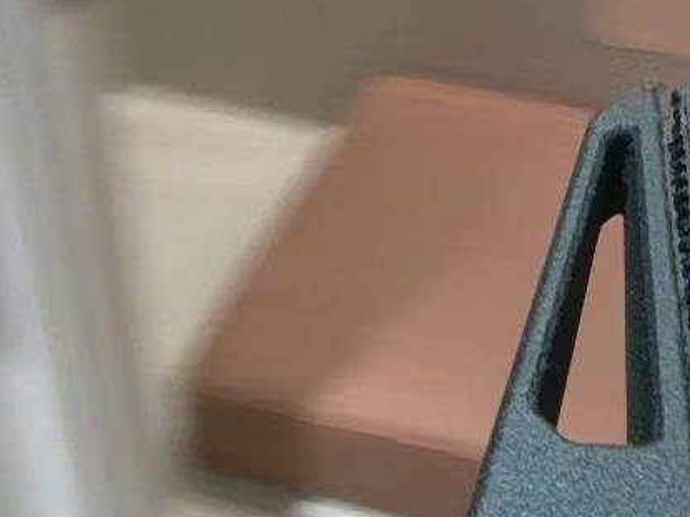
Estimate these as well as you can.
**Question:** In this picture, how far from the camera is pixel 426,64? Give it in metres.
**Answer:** 1.039 metres

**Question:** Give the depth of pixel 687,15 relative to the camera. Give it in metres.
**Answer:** 0.919 metres

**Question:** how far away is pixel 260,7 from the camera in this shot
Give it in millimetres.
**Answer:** 1067 millimetres

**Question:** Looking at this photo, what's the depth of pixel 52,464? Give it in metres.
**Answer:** 0.578 metres

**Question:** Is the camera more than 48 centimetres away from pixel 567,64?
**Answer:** yes

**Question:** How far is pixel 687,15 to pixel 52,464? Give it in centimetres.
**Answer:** 64.7 centimetres

